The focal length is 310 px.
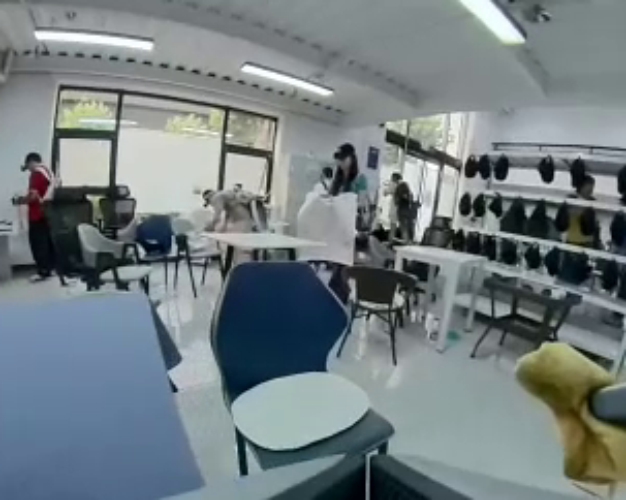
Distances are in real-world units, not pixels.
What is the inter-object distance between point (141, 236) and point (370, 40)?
10.722 feet

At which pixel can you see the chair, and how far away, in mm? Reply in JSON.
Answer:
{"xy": [290, 364], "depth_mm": 997}

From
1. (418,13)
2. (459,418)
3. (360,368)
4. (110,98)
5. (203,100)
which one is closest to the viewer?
(459,418)

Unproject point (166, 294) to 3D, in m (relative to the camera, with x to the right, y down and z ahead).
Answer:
(-1.616, 0.449, 3.313)

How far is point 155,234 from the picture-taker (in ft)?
10.825

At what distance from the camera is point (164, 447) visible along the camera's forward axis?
25.2 centimetres

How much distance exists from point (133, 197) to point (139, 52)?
2.034 meters

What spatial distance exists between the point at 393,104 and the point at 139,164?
4041 millimetres

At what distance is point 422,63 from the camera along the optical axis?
348.1 centimetres

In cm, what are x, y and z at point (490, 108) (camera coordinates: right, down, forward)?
(222.2, -192.9, 355.7)

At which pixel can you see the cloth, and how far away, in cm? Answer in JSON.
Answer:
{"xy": [583, 410], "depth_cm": 16.4}

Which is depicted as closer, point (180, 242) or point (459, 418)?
point (459, 418)

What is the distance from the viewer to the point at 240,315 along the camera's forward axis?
0.913 metres

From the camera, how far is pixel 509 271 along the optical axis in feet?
8.850

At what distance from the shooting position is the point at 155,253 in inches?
127.01

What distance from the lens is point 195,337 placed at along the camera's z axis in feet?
7.530

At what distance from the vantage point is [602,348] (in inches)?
74.45

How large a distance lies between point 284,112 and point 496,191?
387.5 centimetres

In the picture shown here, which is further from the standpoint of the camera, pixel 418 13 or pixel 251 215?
pixel 251 215
